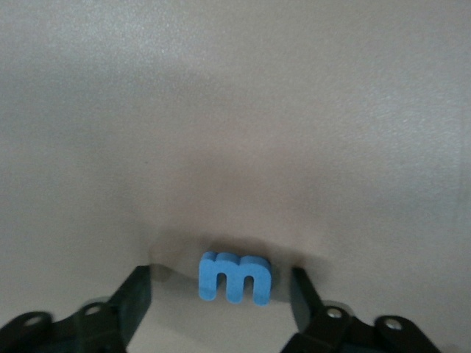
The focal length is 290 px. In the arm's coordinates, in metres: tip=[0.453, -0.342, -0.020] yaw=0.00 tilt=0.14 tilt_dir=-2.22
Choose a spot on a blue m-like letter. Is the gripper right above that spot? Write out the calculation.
Blue m-like letter: at (238, 268)
Going straight down, the gripper lands at: (219, 287)
Offset right in the image ~ 0.013 m
Offset up in the image ~ 0.024 m
Image right, in the arm's axes = (cos(yaw), sin(yaw)) = (cos(0.00), sin(0.00)) = (1.000, 0.000)
Image up, in the arm's axes = (-sin(yaw), cos(yaw)) = (0.000, 1.000)
Move = offset right * image right + offset up * image up = 0.013 * (1.000, 0.000) + 0.024 * (0.000, 1.000) = (0.013, 0.024) m
Goal = tip + move = (0.453, -0.342) + (0.013, 0.024) = (0.466, -0.318) m
Distance to move = sqrt(0.013**2 + 0.024**2) = 0.027 m
Lined up (within 0.02 m)? 0.027 >= 0.02, so no
